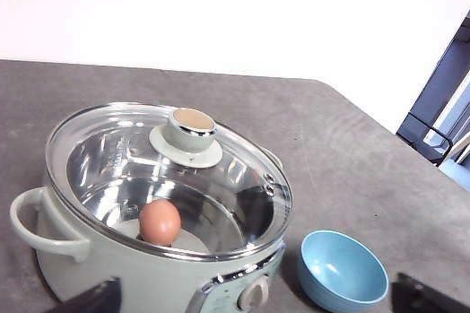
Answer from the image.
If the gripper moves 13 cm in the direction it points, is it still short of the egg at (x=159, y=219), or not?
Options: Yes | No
Yes
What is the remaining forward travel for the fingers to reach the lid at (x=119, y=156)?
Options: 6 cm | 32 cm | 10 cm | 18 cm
32 cm
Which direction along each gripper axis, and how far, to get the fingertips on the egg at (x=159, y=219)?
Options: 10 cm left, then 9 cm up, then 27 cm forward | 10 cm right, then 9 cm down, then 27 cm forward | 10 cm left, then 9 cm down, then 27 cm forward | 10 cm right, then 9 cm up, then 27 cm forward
10 cm left, then 9 cm down, then 27 cm forward
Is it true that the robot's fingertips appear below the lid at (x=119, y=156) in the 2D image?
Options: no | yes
yes
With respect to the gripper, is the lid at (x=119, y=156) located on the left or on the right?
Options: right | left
left
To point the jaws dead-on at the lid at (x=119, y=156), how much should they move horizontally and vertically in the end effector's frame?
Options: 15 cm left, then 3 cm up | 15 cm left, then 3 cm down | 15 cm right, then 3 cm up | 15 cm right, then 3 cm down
15 cm left, then 3 cm down
